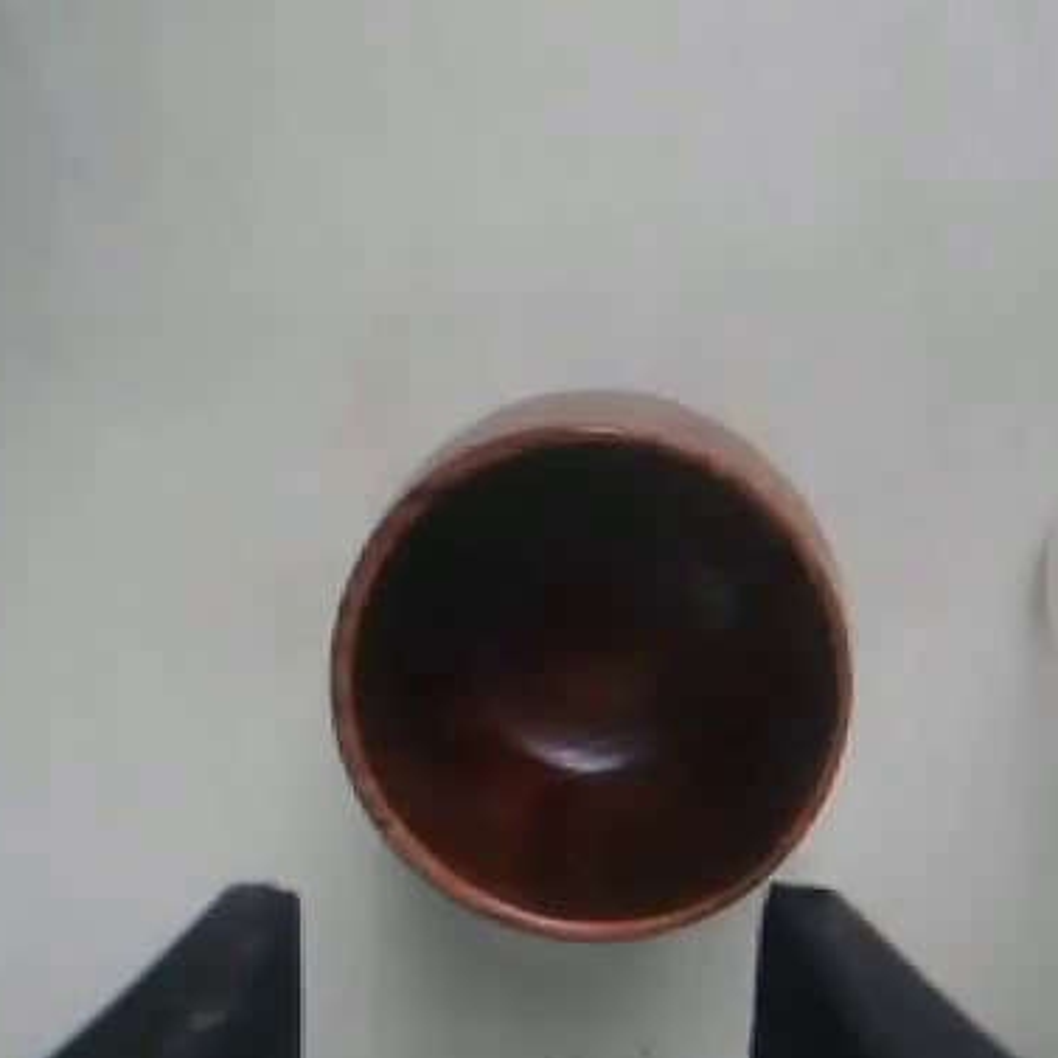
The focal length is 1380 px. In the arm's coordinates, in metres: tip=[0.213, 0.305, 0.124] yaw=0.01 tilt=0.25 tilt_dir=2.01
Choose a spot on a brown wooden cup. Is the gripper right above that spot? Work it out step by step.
Brown wooden cup: at (590, 638)
Going straight down, the gripper lands at: (597, 710)
Offset right in the image ≈ -0.002 m
Offset up in the image ≈ 0.012 m
Image right, in the arm's axes = (cos(yaw), sin(yaw)) = (cos(0.01), sin(0.01)) = (1.000, 0.010)
Image up, in the arm's axes = (-sin(yaw), cos(yaw)) = (-0.010, 1.000)
Move = offset right * image right + offset up * image up = -0.002 * (1.000, 0.010) + 0.012 * (-0.010, 1.000) = (-0.002, 0.012) m
Target = tip + move = (0.213, 0.305) + (-0.002, 0.012) = (0.211, 0.317) m
Distance to move = sqrt((-0.002)^2 + 0.012^2) = 0.012 m
Lined up (within 0.02 m)? 0.012 < 0.02, so yes
